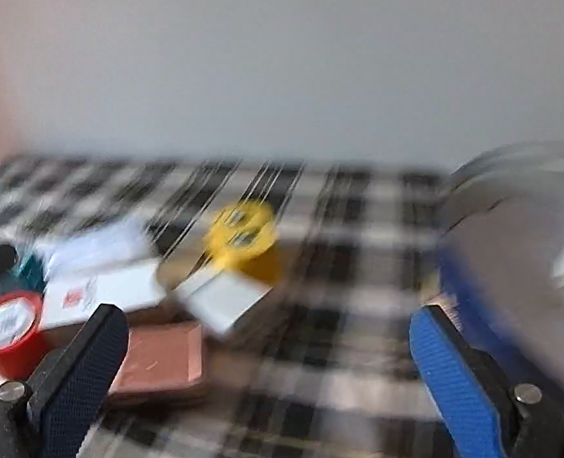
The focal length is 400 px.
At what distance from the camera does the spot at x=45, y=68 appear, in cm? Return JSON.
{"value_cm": 42.7}
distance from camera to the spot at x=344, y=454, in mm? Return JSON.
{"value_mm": 156}
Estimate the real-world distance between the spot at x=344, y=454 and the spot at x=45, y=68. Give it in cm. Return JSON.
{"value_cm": 53.1}
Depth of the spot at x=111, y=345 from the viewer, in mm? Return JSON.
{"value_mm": 97}
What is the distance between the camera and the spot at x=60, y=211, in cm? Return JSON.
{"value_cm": 36.0}
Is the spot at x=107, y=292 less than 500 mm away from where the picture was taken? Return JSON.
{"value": true}
